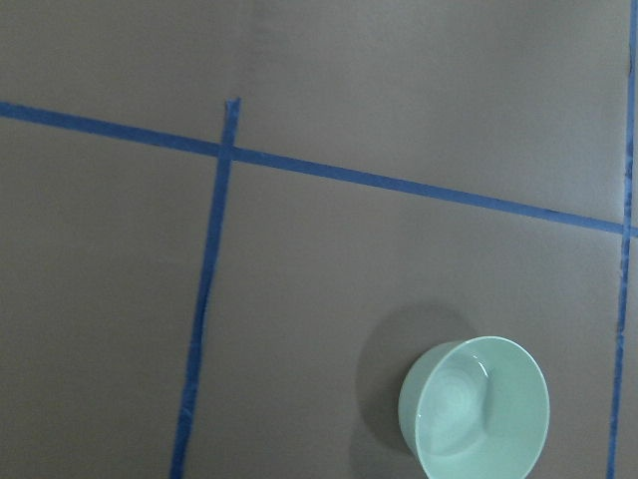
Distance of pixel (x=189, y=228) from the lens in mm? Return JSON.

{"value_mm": 315}

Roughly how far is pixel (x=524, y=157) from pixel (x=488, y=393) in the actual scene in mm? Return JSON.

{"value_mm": 209}

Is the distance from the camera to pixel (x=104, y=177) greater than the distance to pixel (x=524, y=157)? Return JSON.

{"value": false}

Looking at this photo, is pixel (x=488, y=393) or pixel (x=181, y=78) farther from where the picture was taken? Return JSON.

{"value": "pixel (x=488, y=393)"}

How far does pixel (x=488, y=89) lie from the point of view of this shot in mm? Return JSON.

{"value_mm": 407}

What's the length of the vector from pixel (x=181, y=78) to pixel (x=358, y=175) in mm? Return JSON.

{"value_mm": 144}

